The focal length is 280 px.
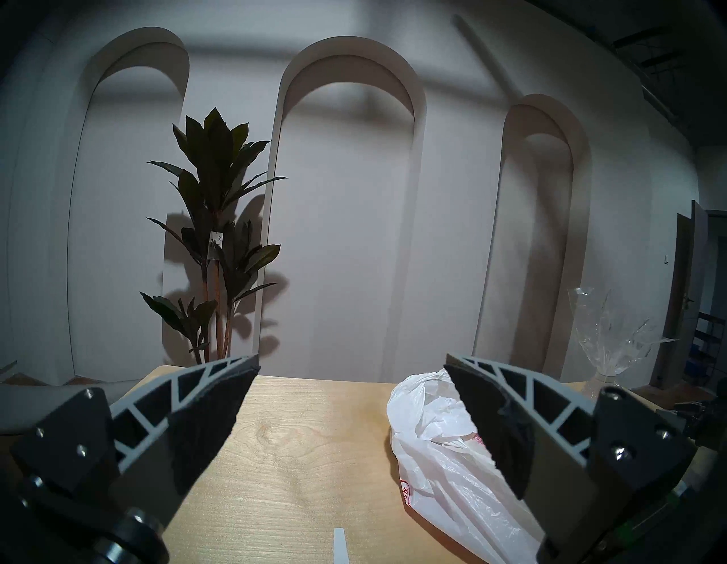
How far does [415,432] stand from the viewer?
1.195 feet

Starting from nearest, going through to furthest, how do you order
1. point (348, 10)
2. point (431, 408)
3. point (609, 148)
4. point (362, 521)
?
1. point (362, 521)
2. point (431, 408)
3. point (348, 10)
4. point (609, 148)

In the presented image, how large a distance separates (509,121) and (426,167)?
84.9cm

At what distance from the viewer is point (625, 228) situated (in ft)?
5.81

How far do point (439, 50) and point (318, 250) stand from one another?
4.517ft

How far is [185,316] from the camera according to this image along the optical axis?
47.64 inches

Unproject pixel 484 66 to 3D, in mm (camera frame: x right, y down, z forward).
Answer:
(759, -1296, 1469)

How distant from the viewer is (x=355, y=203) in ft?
5.39

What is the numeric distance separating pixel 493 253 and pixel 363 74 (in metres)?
1.41

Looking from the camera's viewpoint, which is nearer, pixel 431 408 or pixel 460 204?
pixel 431 408

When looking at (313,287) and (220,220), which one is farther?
(313,287)

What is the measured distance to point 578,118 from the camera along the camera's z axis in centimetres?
161.3

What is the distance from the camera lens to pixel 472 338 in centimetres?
165.3

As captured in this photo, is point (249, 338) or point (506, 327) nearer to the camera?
point (249, 338)

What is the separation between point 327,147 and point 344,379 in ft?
4.71

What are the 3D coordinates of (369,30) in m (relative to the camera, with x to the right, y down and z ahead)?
(0.060, -1.396, 1.344)

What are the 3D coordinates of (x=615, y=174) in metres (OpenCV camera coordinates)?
(1.920, -0.796, 1.709)

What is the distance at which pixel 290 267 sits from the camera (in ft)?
5.37

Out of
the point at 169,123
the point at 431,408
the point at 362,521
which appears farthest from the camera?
the point at 169,123

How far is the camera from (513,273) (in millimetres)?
1861

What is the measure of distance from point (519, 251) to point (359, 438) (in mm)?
1875

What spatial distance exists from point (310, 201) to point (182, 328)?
951mm

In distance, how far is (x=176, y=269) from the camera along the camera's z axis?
1360 mm
